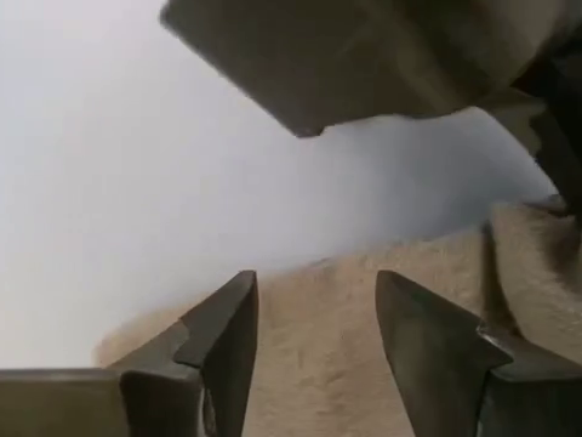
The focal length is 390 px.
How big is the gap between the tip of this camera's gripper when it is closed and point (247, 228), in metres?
0.062

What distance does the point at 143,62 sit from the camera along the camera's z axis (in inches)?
7.78

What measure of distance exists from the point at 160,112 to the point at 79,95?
53mm

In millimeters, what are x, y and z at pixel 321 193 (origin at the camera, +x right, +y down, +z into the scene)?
(12, -10, 160)

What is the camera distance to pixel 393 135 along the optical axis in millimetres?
160

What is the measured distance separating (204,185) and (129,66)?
0.082 metres

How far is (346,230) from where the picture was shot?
0.155m

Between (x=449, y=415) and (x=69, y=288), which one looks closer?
(x=449, y=415)

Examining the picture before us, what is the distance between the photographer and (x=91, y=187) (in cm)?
18.7

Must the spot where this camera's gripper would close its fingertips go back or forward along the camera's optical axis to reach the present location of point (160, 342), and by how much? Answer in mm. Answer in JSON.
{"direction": "back", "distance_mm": 44}

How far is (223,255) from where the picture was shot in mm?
164

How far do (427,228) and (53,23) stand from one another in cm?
22.9

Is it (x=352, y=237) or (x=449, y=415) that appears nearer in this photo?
(x=449, y=415)

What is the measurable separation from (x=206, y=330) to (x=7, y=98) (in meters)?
0.223

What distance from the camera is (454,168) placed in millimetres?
152

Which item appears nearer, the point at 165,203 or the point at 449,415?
the point at 449,415

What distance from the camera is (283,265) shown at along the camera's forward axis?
0.518ft

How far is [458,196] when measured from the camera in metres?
0.150

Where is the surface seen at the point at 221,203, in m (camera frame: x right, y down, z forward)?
(-0.030, -0.007, 0.169)

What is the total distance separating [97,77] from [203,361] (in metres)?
0.194

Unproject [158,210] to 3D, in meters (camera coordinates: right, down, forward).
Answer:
(-0.060, -0.004, 0.175)

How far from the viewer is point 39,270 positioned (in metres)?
0.183

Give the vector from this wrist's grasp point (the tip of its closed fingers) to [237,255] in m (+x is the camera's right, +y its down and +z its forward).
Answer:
(-0.029, -0.005, 0.053)

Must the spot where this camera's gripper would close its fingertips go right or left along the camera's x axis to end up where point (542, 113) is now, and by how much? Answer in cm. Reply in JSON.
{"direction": "right", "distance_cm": 5.5}

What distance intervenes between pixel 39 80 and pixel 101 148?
65mm
